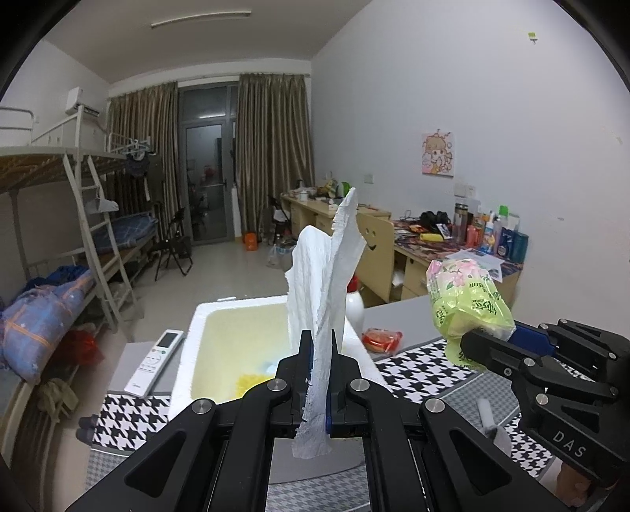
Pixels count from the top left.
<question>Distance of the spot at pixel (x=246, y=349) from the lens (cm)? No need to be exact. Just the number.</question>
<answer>30</answer>
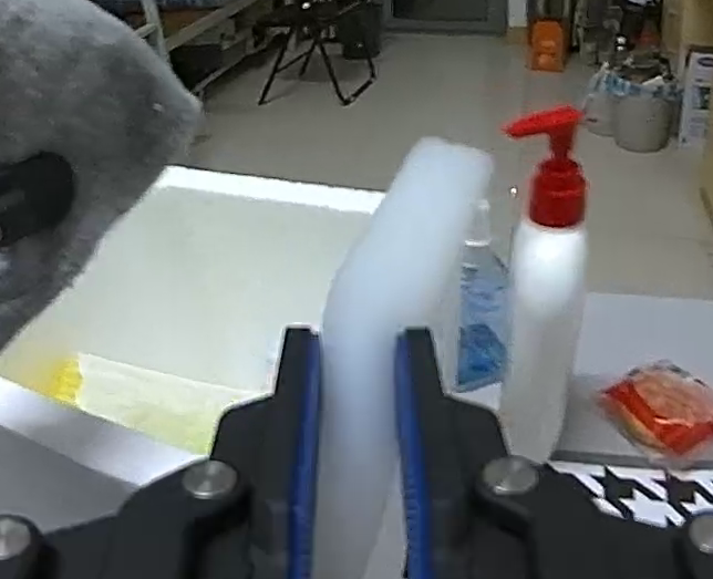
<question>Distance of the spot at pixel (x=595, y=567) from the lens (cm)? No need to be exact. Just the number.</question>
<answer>7</answer>
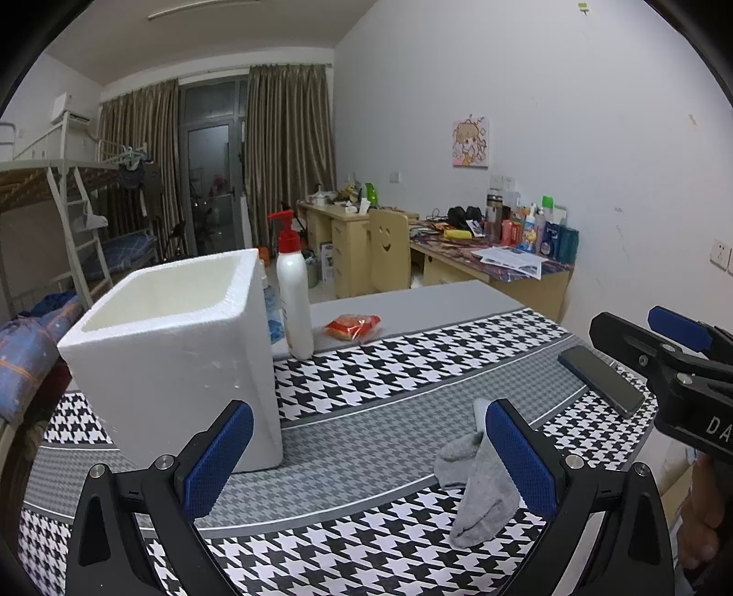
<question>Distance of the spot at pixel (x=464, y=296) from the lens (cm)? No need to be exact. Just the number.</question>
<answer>59</answer>
